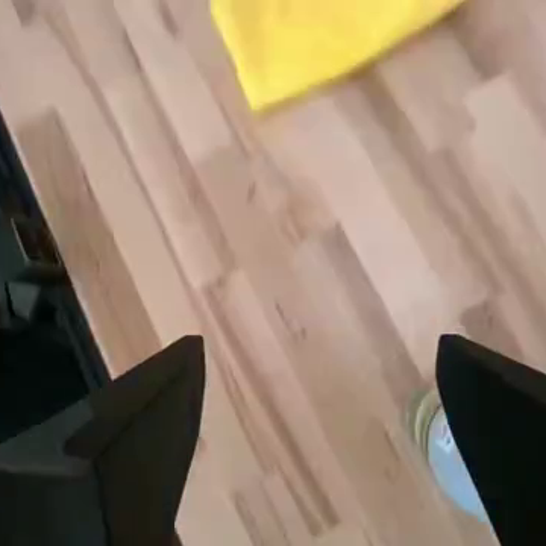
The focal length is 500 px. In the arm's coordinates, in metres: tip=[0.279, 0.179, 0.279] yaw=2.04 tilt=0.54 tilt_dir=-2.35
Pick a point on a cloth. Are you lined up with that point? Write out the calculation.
Cloth: at (314, 37)
Going straight down, the gripper lands at: (365, 354)
Gap right in the picture ≈ -0.036 m
Gap up in the picture ≈ 0.264 m
Picture right, in the arm's axes = (cos(yaw), sin(yaw)) = (cos(2.04), sin(2.04)) = (-0.452, 0.892)
Picture up, in the arm's axes = (-sin(yaw), cos(yaw)) = (-0.892, -0.452)
Move = gap right × picture right + gap up × picture up = -0.036 × (-0.452, 0.892) + 0.264 × (-0.892, -0.452) = (-0.219, -0.151) m
New position = tip + move = (0.279, 0.179) + (-0.219, -0.151) = (0.060, 0.028) m
Distance to move = √((-0.219)² + (-0.151)²) = 0.266 m
Lined up (within 0.02 m)? 0.266 ≥ 0.02, so no
